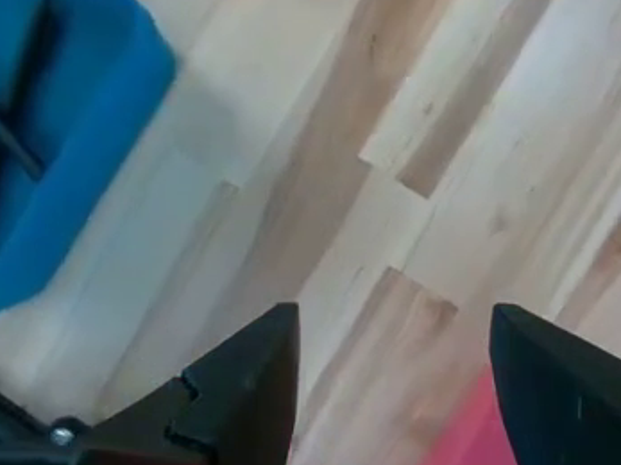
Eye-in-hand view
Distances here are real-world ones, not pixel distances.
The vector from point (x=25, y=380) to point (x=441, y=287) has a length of 24.1 centimetres.
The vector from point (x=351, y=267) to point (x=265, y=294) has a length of 4.9 centimetres.
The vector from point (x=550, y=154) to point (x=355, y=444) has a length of 18.5 centimetres.
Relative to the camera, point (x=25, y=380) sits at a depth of 34.2 centimetres.
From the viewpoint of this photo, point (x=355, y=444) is 31.1 centimetres away.
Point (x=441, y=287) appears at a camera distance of 30.3 centimetres.
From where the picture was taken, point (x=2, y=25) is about 34.0 centimetres away.
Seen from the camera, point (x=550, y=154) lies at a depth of 29.3 centimetres.
